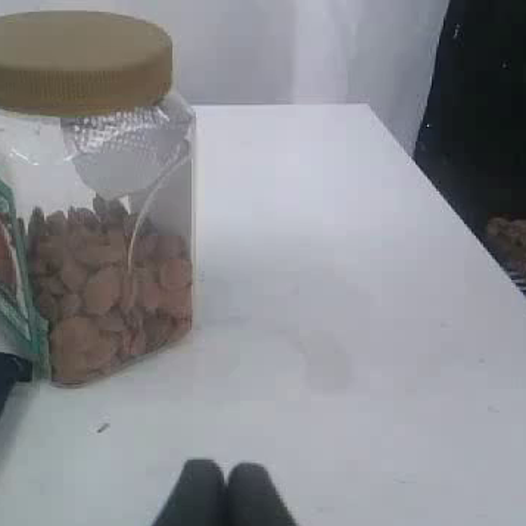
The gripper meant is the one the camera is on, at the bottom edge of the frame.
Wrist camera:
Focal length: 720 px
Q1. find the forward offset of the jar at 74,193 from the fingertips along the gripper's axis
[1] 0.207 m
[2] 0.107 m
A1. [1] 0.207 m

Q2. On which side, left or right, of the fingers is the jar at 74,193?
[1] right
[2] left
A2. [2] left

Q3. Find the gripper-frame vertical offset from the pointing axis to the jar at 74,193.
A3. up: 0.015 m

